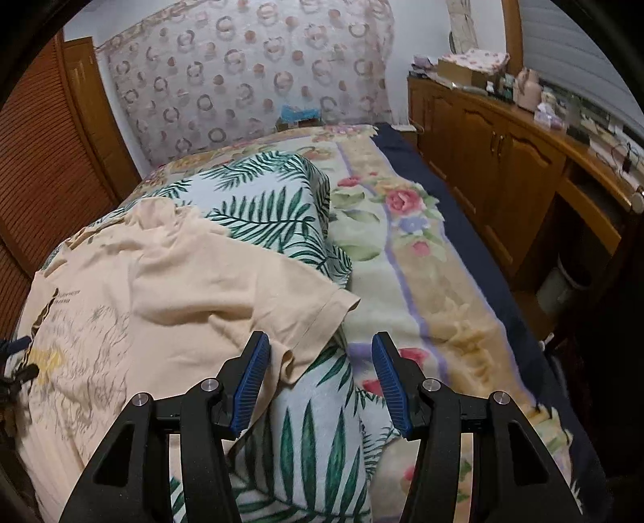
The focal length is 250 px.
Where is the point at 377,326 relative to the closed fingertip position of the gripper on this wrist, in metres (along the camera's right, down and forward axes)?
(0.104, 0.058, 0.311)

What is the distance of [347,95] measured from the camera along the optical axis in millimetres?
1481

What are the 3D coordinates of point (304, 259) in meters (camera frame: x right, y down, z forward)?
(-0.011, -0.011, 0.180)

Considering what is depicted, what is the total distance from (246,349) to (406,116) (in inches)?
83.66

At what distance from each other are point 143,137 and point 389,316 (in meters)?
2.307

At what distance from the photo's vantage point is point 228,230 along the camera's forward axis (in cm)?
20.9

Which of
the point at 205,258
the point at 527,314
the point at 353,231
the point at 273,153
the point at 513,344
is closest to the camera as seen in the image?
the point at 205,258

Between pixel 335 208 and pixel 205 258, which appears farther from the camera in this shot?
pixel 335 208

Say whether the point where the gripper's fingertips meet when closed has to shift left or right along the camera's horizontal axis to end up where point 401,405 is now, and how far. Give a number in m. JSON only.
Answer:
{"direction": "right", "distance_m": 0.026}

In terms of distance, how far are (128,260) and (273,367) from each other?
218 mm

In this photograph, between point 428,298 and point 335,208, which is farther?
point 335,208

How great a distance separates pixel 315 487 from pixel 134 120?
243.6cm

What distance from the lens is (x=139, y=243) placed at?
218 millimetres

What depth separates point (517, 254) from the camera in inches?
33.18

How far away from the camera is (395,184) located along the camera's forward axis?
2.359 ft

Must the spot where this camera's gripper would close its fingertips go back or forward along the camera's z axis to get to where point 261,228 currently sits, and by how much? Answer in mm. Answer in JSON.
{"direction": "forward", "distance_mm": 80}

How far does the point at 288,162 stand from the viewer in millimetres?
287

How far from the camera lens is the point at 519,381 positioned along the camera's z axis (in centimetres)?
32.5

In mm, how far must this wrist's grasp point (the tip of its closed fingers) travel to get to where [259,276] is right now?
60

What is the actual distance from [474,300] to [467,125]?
42.50 inches

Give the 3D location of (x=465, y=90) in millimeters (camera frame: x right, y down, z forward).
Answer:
(782, -992, 886)

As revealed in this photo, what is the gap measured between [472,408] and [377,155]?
97.0 centimetres

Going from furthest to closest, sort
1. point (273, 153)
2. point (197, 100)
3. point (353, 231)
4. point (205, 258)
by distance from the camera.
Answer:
point (197, 100) > point (353, 231) > point (273, 153) > point (205, 258)

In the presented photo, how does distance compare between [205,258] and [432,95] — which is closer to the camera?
[205,258]

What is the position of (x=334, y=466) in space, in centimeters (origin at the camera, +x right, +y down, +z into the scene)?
(0.7, 9.3, 9.5)

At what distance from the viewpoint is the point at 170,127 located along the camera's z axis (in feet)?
4.886

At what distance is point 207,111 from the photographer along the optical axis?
1472 millimetres
